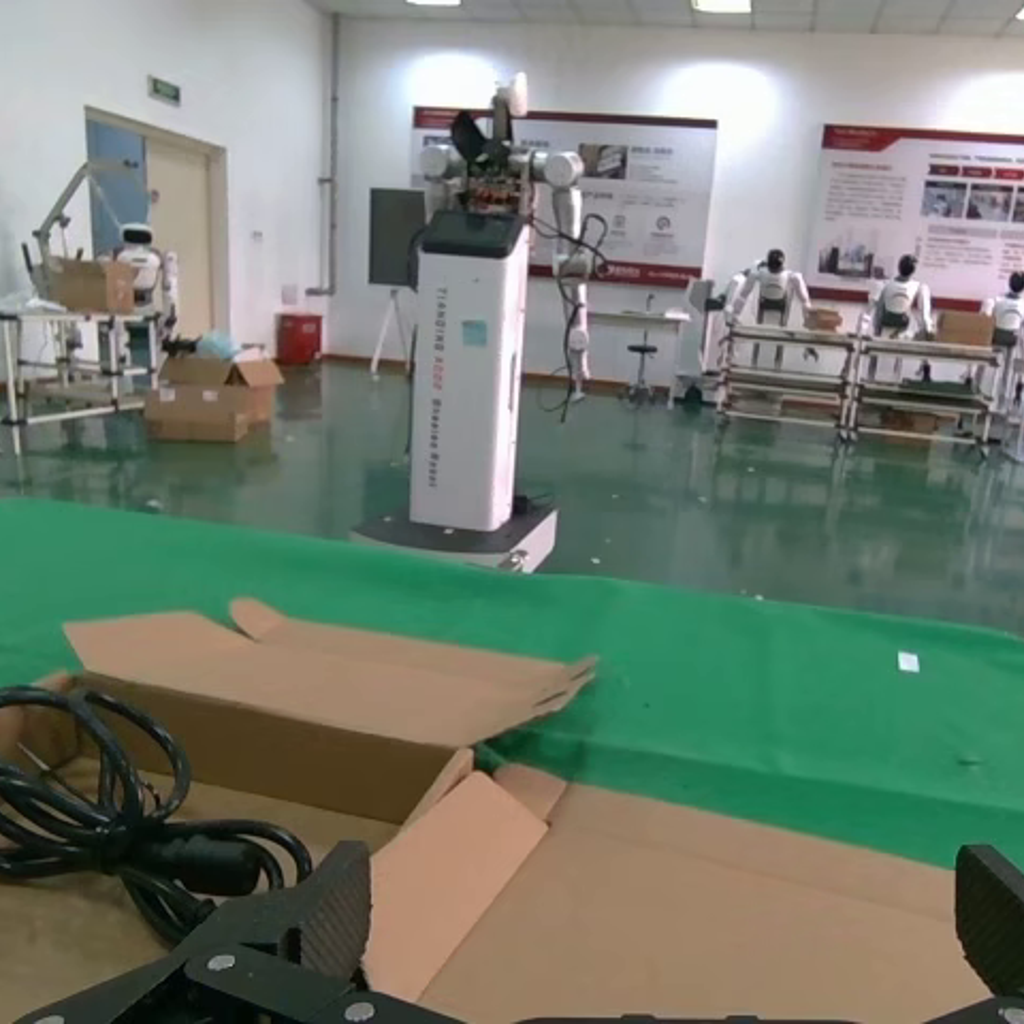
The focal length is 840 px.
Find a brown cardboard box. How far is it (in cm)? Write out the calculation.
Position in the image: (963, 329)
Endpoints: (940, 326), (993, 332)
Size in the image = sqrt((993 - 940)^2 + (332 - 326)^2) = 53 px
Actual size: about 34.2 cm
Distance = focal length * actual size / size in the image = 840 * 34.2 / 53 = 542.0 cm
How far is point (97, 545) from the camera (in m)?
0.822
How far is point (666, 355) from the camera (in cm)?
666.1
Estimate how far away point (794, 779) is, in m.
0.515
